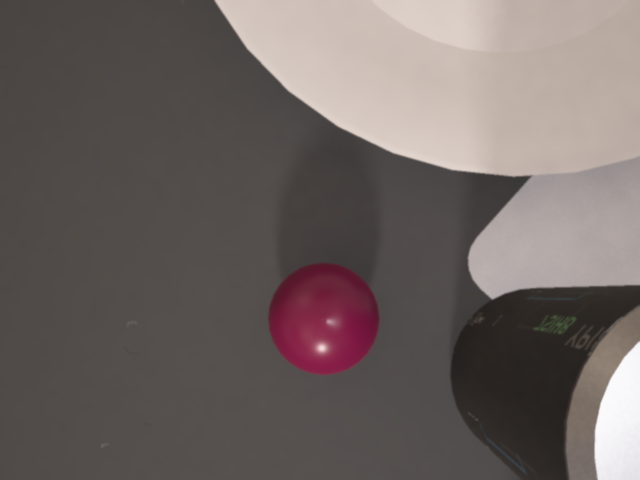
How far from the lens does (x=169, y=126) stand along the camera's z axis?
0.252m

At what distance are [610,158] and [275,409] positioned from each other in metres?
0.155

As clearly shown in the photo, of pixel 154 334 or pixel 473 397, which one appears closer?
pixel 473 397

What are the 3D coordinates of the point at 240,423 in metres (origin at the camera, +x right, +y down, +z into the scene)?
(-0.031, 0.071, 0.241)

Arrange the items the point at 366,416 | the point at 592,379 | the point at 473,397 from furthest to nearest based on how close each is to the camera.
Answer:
the point at 366,416
the point at 473,397
the point at 592,379

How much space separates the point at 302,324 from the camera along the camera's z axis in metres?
0.206

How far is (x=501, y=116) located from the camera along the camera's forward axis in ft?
0.775

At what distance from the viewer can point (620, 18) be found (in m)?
0.249

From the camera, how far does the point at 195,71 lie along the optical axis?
254 mm

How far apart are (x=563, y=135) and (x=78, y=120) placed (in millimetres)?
189

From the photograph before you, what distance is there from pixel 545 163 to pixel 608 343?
113 mm

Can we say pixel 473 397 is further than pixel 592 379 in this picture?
Yes

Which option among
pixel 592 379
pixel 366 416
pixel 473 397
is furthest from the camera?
pixel 366 416

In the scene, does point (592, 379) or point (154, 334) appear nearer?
point (592, 379)

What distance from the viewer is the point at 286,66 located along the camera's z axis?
230mm

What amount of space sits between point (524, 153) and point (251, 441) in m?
0.149

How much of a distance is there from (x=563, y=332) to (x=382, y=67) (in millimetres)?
133

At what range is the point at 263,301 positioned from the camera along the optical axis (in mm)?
245

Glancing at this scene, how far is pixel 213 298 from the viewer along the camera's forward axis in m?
0.246

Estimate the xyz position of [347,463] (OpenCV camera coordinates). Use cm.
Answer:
(1.1, 8.6, 24.0)

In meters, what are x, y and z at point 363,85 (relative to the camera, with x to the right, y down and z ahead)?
(0.016, -0.058, 0.235)

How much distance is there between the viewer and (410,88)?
0.239 metres

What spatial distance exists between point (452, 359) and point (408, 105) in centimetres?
9.7
